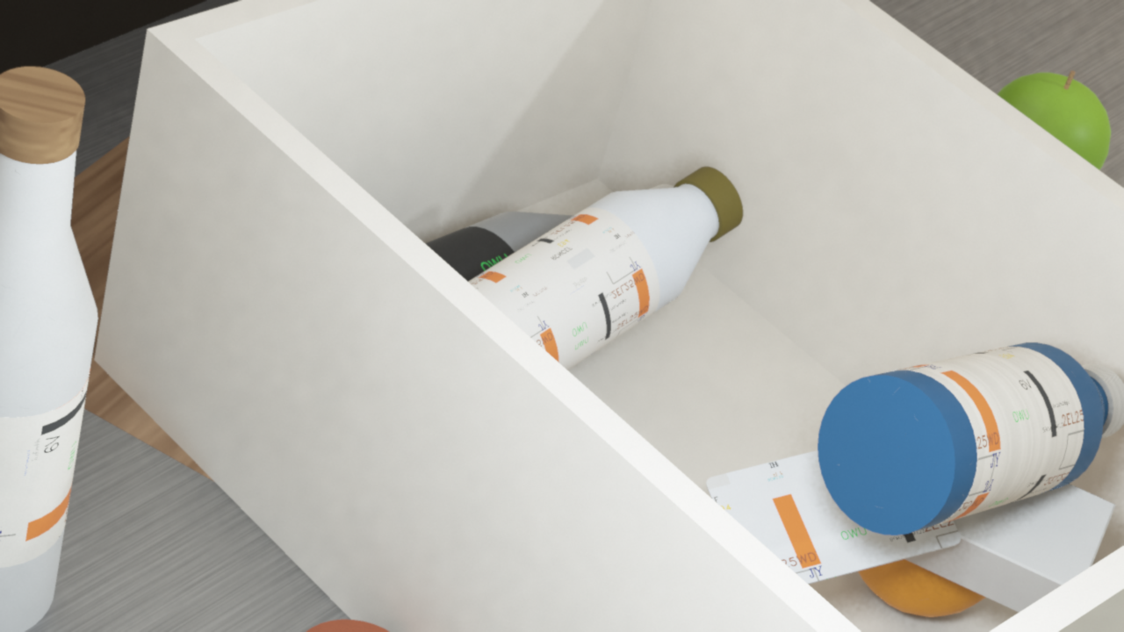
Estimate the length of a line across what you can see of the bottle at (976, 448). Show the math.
True size ≈ 5.6 cm
Endpoints: (956, 357), (990, 508)
Apparent size = √((990 − 956)² + (508 − 357)²) = 155 px
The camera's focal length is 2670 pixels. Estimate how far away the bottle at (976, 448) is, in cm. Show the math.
Depth = focal length × true size ÷ apparent size = 2670 × 5.6 ÷ 155 = 96.5 cm
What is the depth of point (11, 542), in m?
0.954
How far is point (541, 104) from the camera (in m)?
1.211
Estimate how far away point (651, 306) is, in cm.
110.2
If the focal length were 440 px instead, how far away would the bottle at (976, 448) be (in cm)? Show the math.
Depth = focal length × true size ÷ apparent size = 440 × 5.6 ÷ 155 = 15.9 cm
